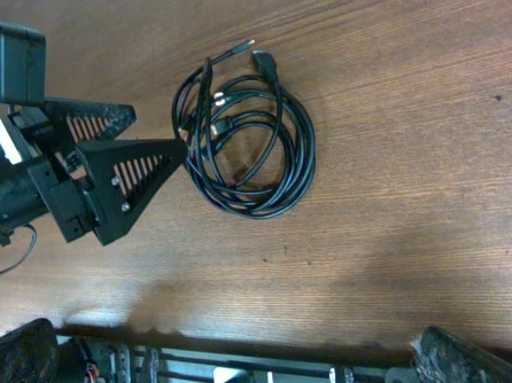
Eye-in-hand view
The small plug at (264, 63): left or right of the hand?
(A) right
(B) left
(A) right
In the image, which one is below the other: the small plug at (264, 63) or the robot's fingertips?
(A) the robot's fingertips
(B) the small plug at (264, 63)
(A) the robot's fingertips
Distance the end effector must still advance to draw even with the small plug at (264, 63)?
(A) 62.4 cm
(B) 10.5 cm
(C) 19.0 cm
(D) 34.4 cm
(D) 34.4 cm
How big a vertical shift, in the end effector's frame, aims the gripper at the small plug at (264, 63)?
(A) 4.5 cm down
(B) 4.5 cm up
(B) 4.5 cm up
